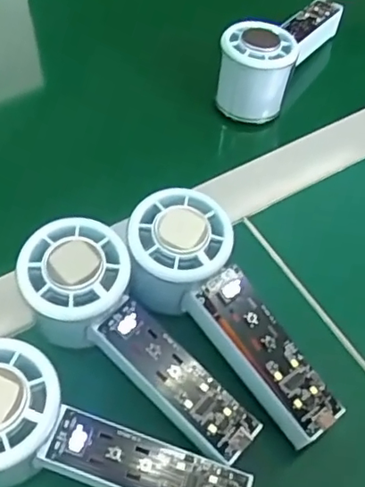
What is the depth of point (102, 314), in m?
0.278
